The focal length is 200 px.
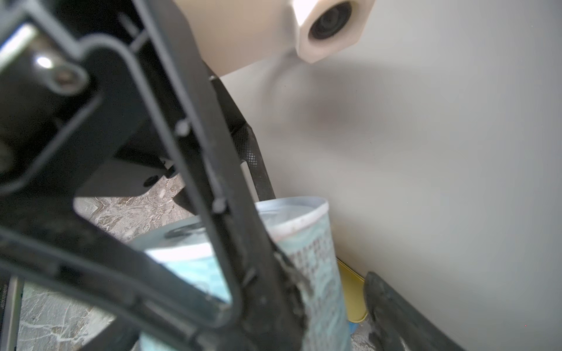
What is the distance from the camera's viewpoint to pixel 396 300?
0.239 ft

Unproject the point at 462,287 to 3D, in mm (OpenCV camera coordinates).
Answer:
(169, 93, 170)

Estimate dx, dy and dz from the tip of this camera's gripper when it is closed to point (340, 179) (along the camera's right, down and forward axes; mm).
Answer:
(83, -43, 125)

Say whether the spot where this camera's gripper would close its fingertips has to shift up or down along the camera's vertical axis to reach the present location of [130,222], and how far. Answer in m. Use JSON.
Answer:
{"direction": "down", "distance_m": 0.049}

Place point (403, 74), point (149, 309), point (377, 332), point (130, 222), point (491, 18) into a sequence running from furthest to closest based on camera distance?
point (130, 222), point (403, 74), point (491, 18), point (377, 332), point (149, 309)

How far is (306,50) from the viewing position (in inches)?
3.45

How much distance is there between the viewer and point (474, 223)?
0.14m

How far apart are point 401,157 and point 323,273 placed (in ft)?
0.49

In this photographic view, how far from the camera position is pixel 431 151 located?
147mm

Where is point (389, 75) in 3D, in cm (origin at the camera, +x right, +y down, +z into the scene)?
(9.2, -6.8, 14.7)

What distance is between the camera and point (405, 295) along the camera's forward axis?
0.22m

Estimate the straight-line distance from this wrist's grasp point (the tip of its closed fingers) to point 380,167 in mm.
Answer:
146

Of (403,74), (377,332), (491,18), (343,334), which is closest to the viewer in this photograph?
(343,334)

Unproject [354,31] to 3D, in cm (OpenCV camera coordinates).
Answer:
(3.8, -5.8, 8.6)

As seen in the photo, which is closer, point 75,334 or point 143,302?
point 143,302

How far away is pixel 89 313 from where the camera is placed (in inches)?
11.04

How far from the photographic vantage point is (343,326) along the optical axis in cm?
6.4

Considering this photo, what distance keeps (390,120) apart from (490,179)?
7.1 cm

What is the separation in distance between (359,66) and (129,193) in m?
0.18

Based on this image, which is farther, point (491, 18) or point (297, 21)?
point (491, 18)

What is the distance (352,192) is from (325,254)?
17.2 cm

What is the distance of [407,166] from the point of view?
16.3 centimetres

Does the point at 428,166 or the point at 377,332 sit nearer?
the point at 377,332

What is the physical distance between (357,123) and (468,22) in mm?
85

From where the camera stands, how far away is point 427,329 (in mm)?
61

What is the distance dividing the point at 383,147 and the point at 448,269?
116 millimetres

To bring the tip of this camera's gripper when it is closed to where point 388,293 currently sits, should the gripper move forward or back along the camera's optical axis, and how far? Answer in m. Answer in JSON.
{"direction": "back", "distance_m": 0.017}
